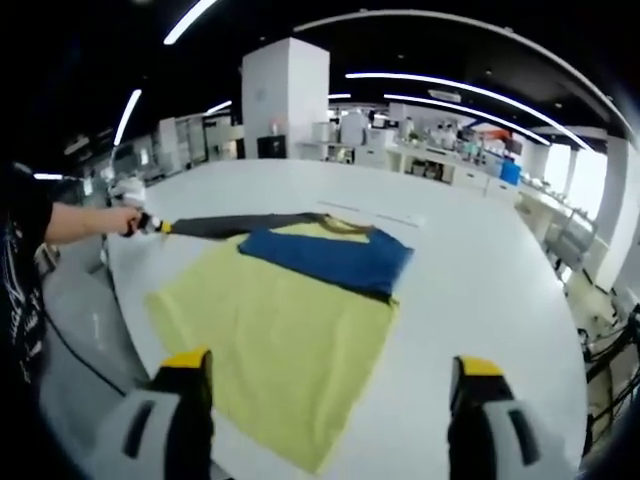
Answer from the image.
Q: How far is the surface at (385, 429) from me, looking through this camera (metres)? Number only.
A: 0.14
Q: Is it the case that the surface at (335, 320) is closer to the camera than the surface at (348, 242)?
A: yes
Q: Tell which is farther away: the surface at (189, 217) or the surface at (408, 344).
A: surface at (189, 217)
Q: Tell me how far into the scene the surface at (290, 336) sits, measured from the camera. Measure in metres. Number only.
A: 0.23
Q: Can you tell how far the surface at (293, 256) is from the camera (metres)? Number only.
A: 0.37
Q: If you stretched a string from the surface at (408, 344) straight to the surface at (335, 320), how long would it be (metres)? Number only.
A: 0.09
